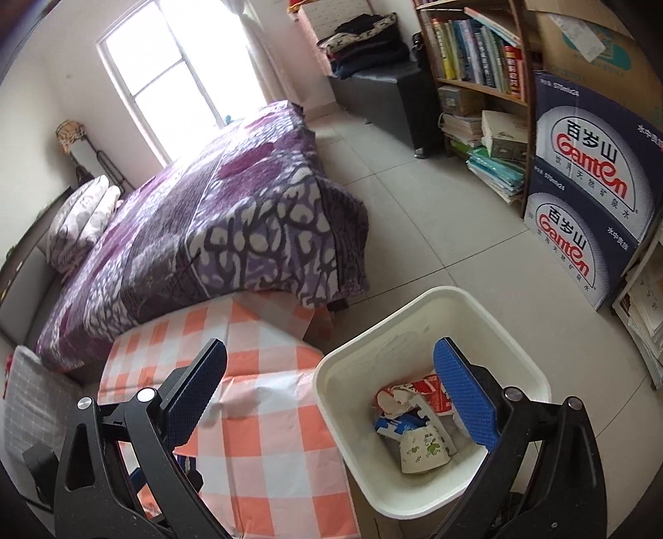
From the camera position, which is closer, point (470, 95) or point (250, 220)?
point (250, 220)

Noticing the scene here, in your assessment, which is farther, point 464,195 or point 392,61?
point 392,61

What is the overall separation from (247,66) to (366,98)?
4.425 feet

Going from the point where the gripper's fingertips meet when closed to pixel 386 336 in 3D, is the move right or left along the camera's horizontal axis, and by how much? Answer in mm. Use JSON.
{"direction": "right", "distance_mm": 68}

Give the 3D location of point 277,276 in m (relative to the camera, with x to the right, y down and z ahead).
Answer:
(-0.096, 0.010, 0.450)

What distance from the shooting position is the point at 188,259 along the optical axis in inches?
17.62

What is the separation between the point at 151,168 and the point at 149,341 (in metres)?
2.449

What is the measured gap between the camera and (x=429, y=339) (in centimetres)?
37.4

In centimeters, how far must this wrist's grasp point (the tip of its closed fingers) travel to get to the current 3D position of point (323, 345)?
49.6

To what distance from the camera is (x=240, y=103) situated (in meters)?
1.918

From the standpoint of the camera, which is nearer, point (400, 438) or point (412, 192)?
point (400, 438)

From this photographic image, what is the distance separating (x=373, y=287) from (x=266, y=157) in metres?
0.436

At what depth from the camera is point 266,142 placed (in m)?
0.687

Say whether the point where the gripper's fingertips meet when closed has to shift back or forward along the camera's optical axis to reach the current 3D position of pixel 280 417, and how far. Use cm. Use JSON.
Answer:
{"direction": "forward", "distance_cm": 13.7}

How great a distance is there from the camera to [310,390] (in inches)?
11.21

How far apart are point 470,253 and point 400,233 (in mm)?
230

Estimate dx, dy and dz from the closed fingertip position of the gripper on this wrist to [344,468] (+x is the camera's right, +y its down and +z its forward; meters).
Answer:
(0.013, 0.172, 0.081)

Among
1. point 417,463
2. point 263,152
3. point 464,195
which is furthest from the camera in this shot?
point 464,195

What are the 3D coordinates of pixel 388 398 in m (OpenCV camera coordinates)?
(0.102, 0.229, 0.411)

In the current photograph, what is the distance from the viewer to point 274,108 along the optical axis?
1.186 meters

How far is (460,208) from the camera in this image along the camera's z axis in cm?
74.6

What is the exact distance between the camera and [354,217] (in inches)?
18.78

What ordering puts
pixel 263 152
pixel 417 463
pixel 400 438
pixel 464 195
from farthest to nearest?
pixel 464 195 > pixel 263 152 > pixel 400 438 > pixel 417 463

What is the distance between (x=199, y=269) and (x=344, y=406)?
360mm

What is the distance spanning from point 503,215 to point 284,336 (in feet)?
2.411

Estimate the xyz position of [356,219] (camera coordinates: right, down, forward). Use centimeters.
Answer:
(4.7, -9.7, 48.0)

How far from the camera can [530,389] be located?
0.659ft
